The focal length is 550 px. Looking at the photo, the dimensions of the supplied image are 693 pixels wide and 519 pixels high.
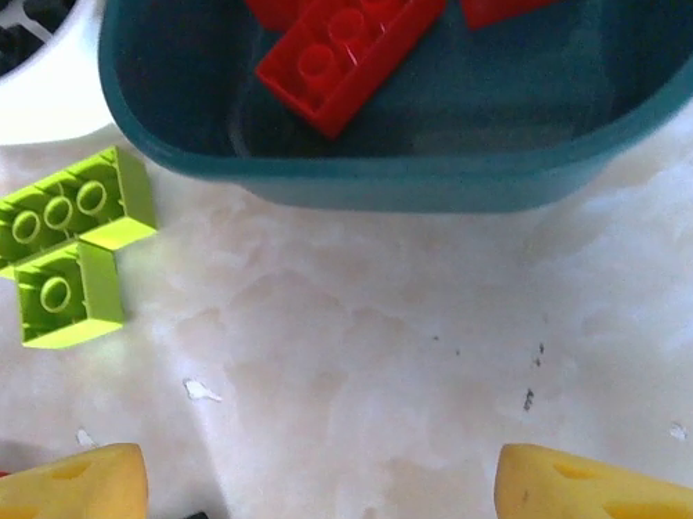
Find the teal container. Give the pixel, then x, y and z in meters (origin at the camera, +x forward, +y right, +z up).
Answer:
(429, 170), at (0.122, 0.018, 0.020)

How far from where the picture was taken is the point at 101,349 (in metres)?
0.211

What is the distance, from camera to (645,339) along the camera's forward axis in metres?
0.163

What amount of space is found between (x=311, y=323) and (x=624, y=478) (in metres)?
0.125

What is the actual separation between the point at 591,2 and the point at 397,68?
0.067 m

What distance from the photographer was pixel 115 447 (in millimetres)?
83

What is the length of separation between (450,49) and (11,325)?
0.211 m

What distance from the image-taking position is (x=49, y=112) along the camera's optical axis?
0.618 feet

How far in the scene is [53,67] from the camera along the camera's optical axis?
16.6 centimetres

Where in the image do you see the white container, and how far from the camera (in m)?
(29, 94), 0.171 m

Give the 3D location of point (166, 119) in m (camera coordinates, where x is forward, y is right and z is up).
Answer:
(0.169, -0.057, 0.044)

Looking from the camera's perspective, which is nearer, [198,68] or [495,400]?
[495,400]

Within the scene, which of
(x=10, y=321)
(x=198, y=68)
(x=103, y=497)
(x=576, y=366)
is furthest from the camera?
(x=10, y=321)

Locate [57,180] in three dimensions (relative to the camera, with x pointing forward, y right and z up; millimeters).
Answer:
(211, -115, 31)

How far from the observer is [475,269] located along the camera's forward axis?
181 mm

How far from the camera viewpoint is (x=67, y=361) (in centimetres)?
21.4

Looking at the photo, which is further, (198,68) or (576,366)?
(198,68)

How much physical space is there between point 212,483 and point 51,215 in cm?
12.0

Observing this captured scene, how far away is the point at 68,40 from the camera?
0.537 feet
